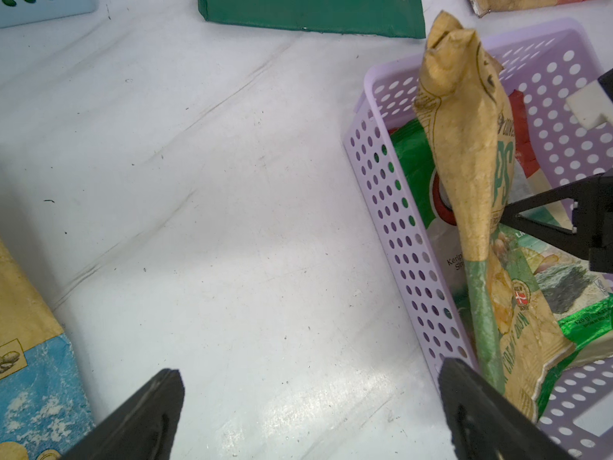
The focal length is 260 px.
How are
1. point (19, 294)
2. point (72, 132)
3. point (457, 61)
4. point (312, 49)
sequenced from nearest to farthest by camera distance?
point (457, 61) → point (19, 294) → point (72, 132) → point (312, 49)

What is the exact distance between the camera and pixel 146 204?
22.5cm

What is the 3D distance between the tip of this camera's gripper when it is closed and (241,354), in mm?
155

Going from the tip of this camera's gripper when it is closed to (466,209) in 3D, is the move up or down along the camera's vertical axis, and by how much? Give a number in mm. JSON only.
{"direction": "up", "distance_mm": 63}

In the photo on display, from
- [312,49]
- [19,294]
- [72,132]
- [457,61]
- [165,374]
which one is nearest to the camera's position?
[165,374]

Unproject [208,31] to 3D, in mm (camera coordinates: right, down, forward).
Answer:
(-101, -192, 260)

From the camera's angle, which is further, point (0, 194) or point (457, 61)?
point (0, 194)

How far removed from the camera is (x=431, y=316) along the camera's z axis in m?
0.232

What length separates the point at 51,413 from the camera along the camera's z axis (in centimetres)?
18.4

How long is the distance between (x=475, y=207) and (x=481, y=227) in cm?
1.3

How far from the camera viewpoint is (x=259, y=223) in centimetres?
24.8

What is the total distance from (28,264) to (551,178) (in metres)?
0.544

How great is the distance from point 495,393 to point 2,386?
0.312 meters

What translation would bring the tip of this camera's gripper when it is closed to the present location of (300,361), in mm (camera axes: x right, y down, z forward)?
(-1, 65, 147)

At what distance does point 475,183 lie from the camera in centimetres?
16.2

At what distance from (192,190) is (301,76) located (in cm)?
16.4

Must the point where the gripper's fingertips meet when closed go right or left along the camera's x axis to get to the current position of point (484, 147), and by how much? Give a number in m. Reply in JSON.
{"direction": "right", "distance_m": 0.108}

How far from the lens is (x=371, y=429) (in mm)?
250

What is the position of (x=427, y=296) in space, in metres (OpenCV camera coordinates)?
(0.103, 0.053, 0.227)

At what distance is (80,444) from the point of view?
0.191ft

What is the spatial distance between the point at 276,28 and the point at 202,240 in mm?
224

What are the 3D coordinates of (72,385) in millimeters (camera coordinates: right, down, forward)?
(-182, 113, 188)

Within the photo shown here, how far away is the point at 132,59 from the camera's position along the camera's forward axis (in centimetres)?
23.8

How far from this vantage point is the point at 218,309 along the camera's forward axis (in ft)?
0.754

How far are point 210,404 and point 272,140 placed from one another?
0.775ft

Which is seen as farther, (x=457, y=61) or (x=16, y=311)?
(x=16, y=311)

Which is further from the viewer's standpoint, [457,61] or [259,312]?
[259,312]
